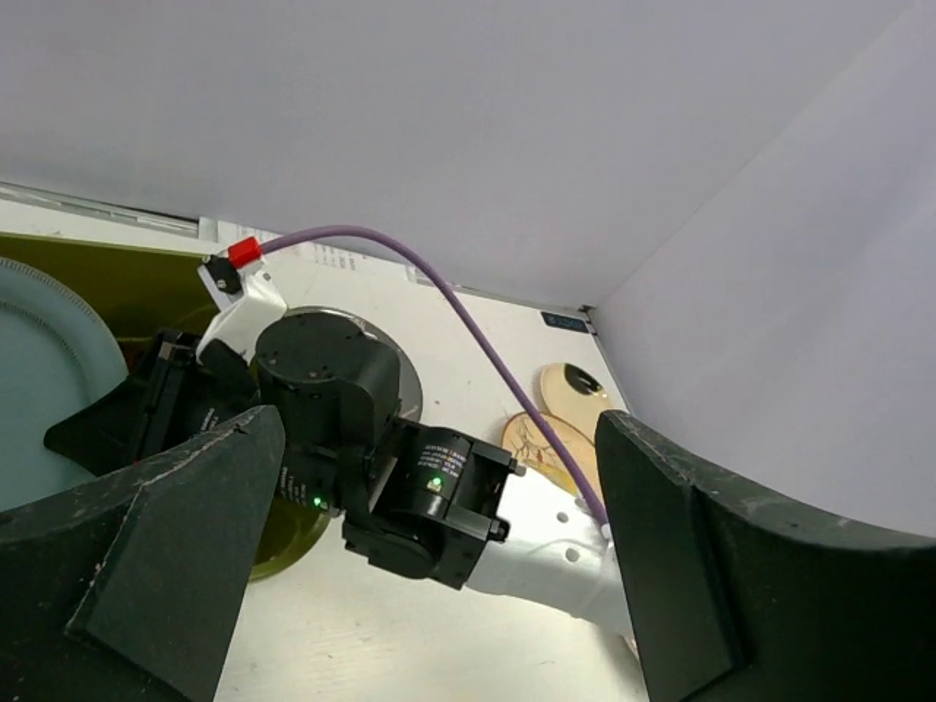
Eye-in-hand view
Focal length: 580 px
What is the fingertip distance to the blue-grey plate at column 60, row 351?
0.336 metres
